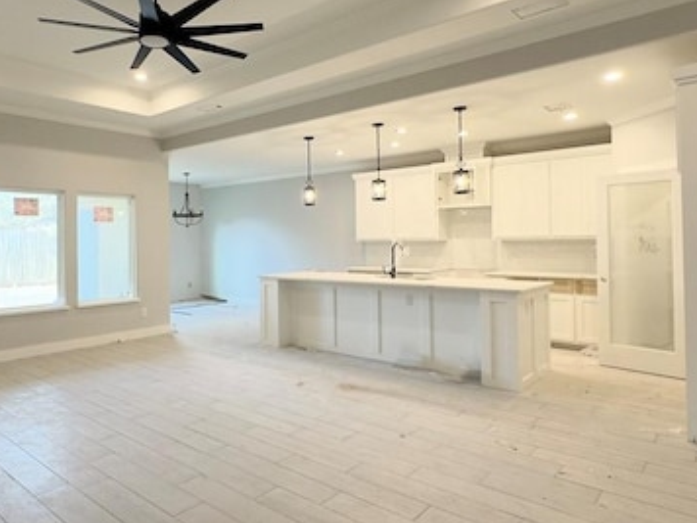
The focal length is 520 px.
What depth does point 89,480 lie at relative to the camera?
2.76 metres

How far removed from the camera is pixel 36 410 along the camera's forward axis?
3.80 meters

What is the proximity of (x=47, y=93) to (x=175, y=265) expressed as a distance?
718cm

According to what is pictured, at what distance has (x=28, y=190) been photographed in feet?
18.3

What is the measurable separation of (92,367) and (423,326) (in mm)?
3510

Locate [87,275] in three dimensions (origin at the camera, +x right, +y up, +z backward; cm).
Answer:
(-349, -19, -638)

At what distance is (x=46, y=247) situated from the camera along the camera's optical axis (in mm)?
5892

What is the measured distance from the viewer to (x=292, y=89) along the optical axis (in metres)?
5.21

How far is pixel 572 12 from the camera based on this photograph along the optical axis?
12.9 ft

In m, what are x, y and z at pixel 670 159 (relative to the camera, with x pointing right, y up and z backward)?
(3.16, 1.06, -6.02)

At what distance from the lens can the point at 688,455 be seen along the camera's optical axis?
3733mm

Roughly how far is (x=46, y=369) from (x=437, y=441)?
3.98 meters

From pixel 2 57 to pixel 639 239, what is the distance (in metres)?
6.68

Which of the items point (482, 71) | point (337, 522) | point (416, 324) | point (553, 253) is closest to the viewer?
point (337, 522)

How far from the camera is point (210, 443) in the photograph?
133 inches

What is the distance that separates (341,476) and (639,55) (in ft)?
12.2

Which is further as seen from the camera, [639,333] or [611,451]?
[639,333]

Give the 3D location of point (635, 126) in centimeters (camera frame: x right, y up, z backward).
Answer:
(299, 148, -630)

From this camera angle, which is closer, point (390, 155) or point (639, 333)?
point (639, 333)

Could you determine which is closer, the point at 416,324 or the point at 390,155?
the point at 416,324

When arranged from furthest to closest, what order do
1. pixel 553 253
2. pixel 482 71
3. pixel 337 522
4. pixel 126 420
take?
pixel 553 253
pixel 482 71
pixel 126 420
pixel 337 522

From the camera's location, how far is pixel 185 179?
1114 cm

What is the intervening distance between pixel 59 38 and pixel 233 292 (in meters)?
8.28
